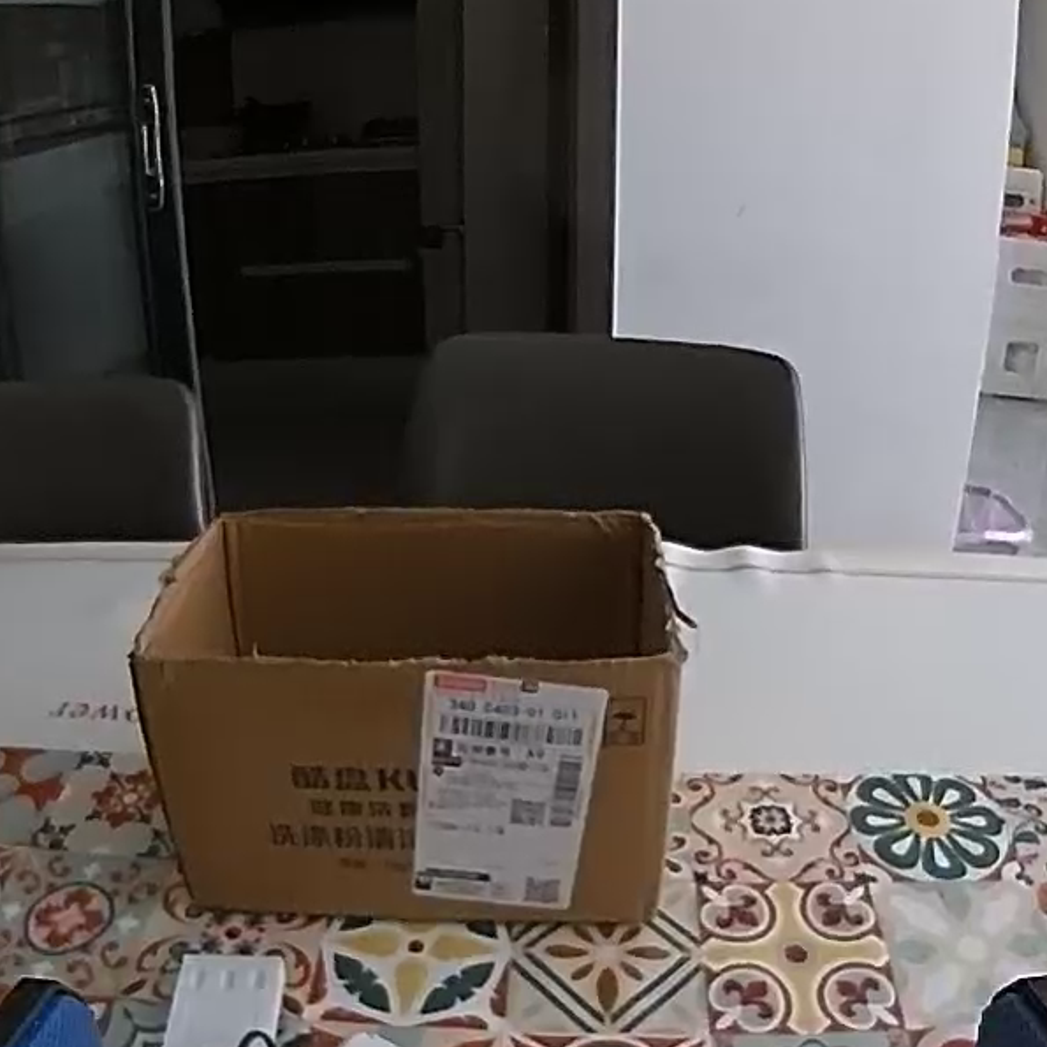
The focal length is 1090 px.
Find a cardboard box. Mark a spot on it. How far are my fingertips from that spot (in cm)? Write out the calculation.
Where the fingertips would meet: pixel (545, 979), depth: about 12.9 cm
Cardboard box: pixel (261, 607), depth: about 59.8 cm
Ahead = object depth - fingertip depth = 59.8 - 12.9 = 46.9 cm
Right of the fingertips: about -15.6 cm
Down from the fingertips: about -7.7 cm
Total distance = sqrt(ahead^2 + right^2 + down^2) = sqrt(46.9^2 + (-15.6)^2 + (-7.7)^2) = 50.0 cm
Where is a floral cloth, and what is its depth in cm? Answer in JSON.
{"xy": [769, 1046], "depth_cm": 46.5}
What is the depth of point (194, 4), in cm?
310.7
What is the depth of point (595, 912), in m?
0.524
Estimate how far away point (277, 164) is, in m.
3.263
